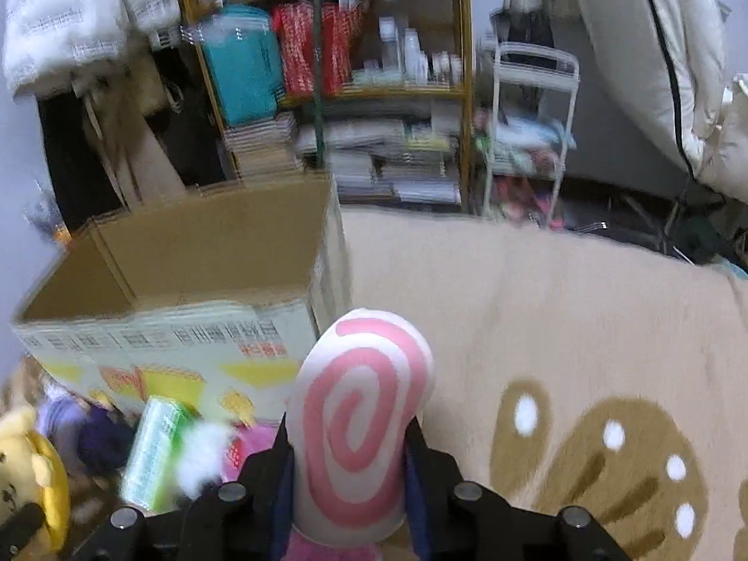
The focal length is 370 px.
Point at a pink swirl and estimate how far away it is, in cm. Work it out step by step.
Location: (357, 434)
Endpoints: (286, 415), (403, 439)
Span in the image = √((403 − 286)² + (439 − 415)²) = 119 px
True span ≈ 3.3 cm
Distance = focal length × true span ÷ span in the image = 370 × 3.3 ÷ 119 = 10.3 cm
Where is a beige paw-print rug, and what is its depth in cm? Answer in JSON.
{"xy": [616, 351], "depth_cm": 25.6}
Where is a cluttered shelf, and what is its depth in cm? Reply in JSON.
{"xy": [351, 56], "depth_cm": 75.0}
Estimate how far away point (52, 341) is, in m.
0.196
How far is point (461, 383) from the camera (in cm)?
26.0
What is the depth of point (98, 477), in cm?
23.1
